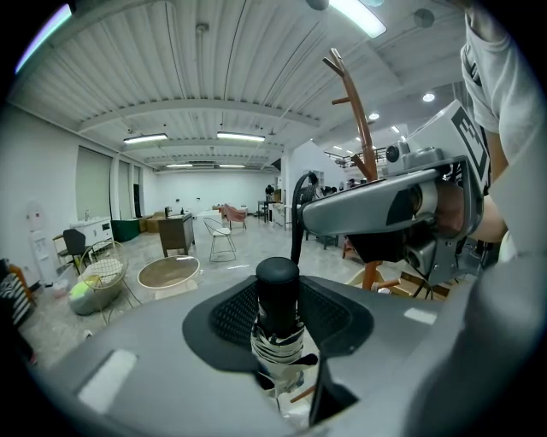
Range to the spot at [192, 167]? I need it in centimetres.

455.1 cm

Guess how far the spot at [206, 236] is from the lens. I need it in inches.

129.3 in

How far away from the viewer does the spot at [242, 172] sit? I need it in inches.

203.3 in

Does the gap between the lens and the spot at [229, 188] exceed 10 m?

no

